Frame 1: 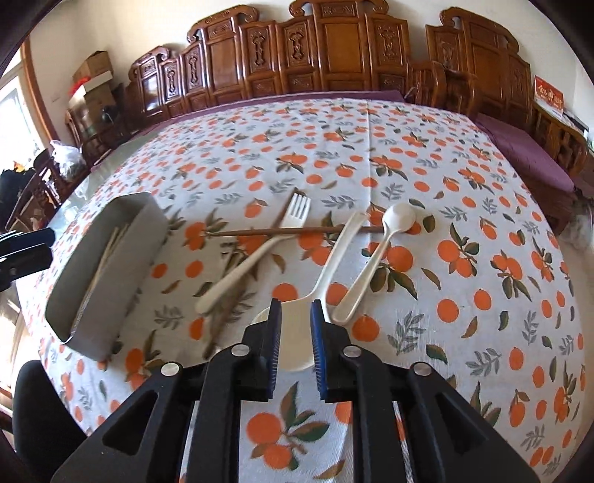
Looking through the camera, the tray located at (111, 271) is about 173 millimetres away.
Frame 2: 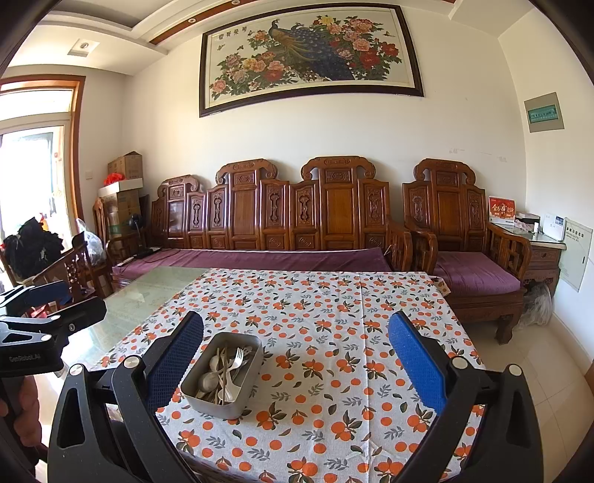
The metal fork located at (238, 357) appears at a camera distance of 448 millimetres.
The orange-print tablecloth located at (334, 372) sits 442 millimetres from the camera.
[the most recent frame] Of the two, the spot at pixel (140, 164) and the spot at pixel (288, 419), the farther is the spot at pixel (140, 164).
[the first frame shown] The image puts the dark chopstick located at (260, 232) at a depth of 230 millimetres.
